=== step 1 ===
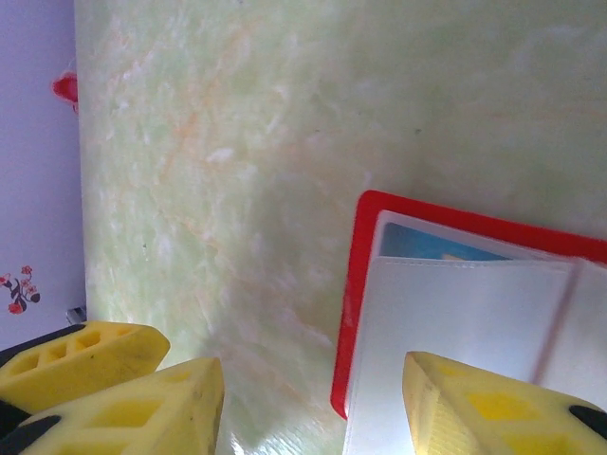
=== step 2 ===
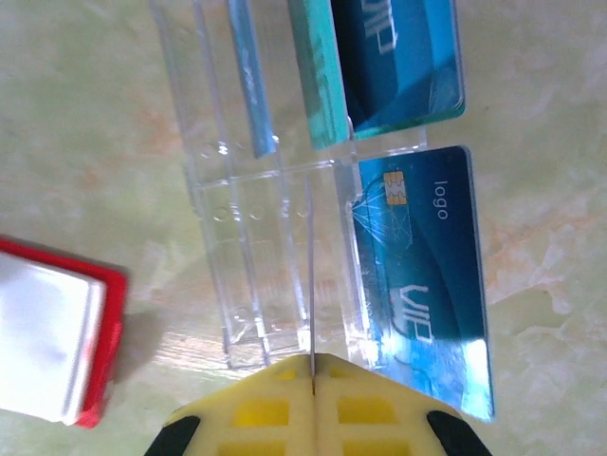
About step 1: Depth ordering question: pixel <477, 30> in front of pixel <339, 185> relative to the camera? yes
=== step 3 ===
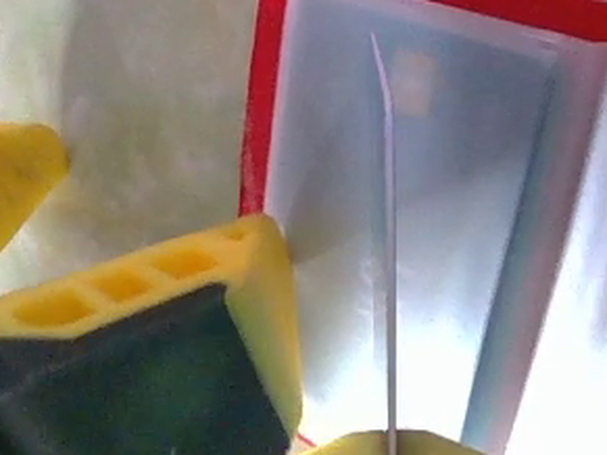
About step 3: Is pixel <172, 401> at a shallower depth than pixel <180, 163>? yes
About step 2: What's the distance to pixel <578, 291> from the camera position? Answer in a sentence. Pixel <578, 291> is at a depth of 22.2cm.
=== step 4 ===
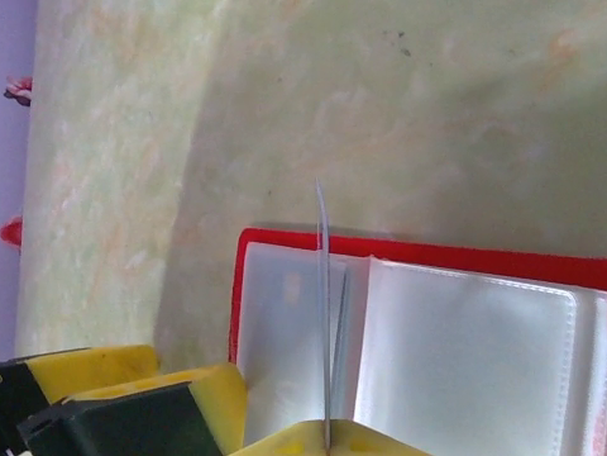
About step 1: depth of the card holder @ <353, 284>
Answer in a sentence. The card holder @ <353, 284> lies at roughly 16.0cm from the camera.
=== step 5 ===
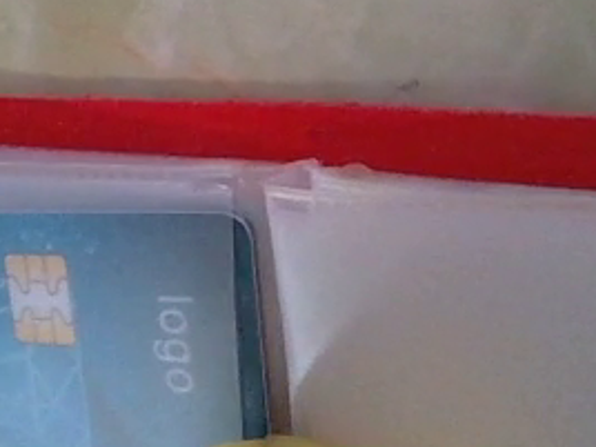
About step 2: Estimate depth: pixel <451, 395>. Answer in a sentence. Pixel <451, 395> lies at roughly 12.1cm from the camera.
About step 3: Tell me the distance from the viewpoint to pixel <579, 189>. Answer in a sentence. Along the camera's viewing axis, pixel <579, 189> is 12.2cm out.
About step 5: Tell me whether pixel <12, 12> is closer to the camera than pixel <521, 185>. no
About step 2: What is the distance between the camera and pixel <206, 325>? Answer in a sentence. From the lens, pixel <206, 325> is about 22.6cm away.
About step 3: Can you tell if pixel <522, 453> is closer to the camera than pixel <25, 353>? no
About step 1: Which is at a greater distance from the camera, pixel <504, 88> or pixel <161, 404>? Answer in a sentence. Comparing pixel <161, 404> and pixel <504, 88>, the more distant object is pixel <504, 88>.
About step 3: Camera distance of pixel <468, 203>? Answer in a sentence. Relative to the camera, pixel <468, 203> sits at a depth of 13.6cm.
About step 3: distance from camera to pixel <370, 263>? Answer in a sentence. The camera sees pixel <370, 263> at a depth of 15.7cm.
